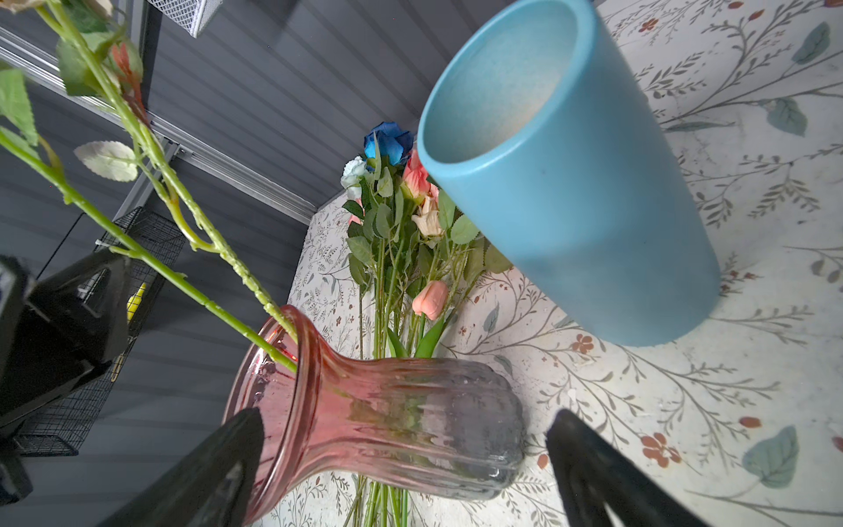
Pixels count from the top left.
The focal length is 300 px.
1. How far is the empty blue cylinder vase displaced sideways from the gripper fingers?
1: 54mm right
2: 54mm left
1: 54mm right
2. Tell me whether the jaws would still fall short of the empty blue cylinder vase once pushed 20mm along their axis.
1: No
2: Yes
2: Yes
3. Based on the wrist camera, what up or down move of the end effector aligns it with the empty blue cylinder vase?
1: 64mm down
2: 64mm up
2: 64mm up
